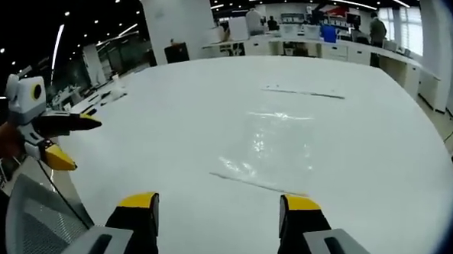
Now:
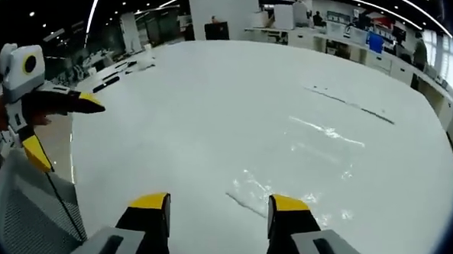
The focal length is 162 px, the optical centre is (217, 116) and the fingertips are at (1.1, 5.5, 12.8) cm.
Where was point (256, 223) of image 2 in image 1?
[241, 189]
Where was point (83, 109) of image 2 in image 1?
[84, 127]
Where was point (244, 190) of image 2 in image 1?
[225, 168]
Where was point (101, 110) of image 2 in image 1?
[98, 125]
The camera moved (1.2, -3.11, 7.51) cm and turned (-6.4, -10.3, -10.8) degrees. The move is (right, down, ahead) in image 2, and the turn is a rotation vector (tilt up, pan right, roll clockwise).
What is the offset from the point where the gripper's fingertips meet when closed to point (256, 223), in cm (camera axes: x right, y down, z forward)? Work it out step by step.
In image 1: (241, 189)
Lens distortion: too large to triangulate
Depth by eye ≈ 15.4 cm
Right of the camera ≈ 4.5 cm
Down from the camera ≈ 12.5 cm
From the fingertips = (right, down, depth) − fingertips = (4.5, 12.5, 15.4) − (1.1, 5.5, 12.8) = (3.4, 7.0, 2.6) cm
If I closed now, would that point be between the fingertips? no
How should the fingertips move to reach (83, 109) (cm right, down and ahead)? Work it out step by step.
In image 1: (84, 127)
Lens distortion: large, but it has little effect on this depth
With the camera's turn undone = (84, 127) rotated by (6.4, 10.3, 10.8) degrees = (128, 89)
Shift in x = 128 − 83 = 45 px
Pixels from centre = 128 − 217 = -89 px
Depth = (focal length × move right − pixels from centre × move ahead) ÷ shift = (162 × 1.2 − (-89) × 7.51) ÷ 45 = (194.4 − (-668.39)) ÷ 45 = 862.79 ÷ 45 = 19.2 cm
Right of the camera ≈ -21.3 cm
Down from the camera ≈ -1.1 cm
From the fingertips = (right, down, depth) − fingertips = (-21.3, -1.1, 19.2) − (1.1, 5.5, 12.8) = (-22.4, -6.6, 6.4) cm
If I closed now, would that point be between the fingertips? no
